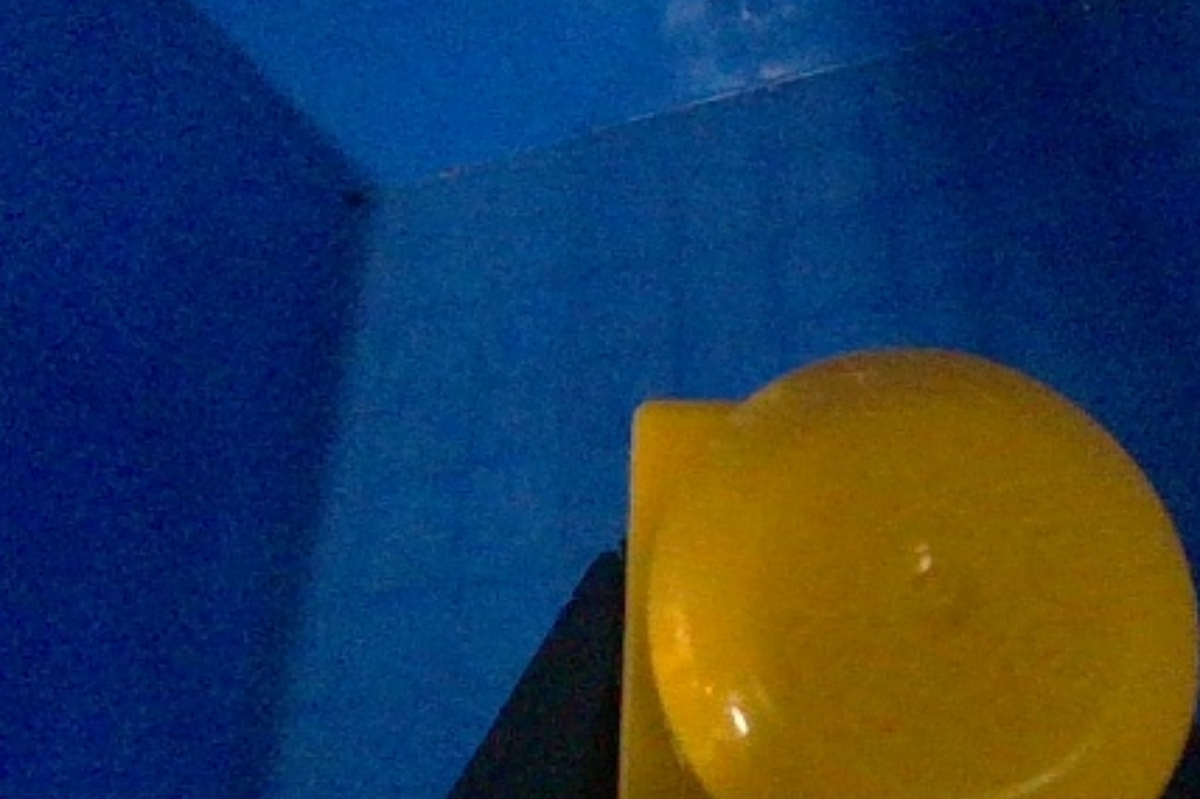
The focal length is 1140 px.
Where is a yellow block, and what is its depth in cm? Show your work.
Position in the image: (904, 657)
Opposite edges: (625, 665), (1199, 689)
Span in pixels = sqrt((1199 - 625)**2 + (689 - 665)**2) = 575 px
Physical span ~ 3.4 cm
Distance = focal length * physical span / span in pixels = 1140 * 3.4 / 575 = 6.7 cm
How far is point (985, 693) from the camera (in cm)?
6.1
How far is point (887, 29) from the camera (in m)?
0.332
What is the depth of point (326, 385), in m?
0.346
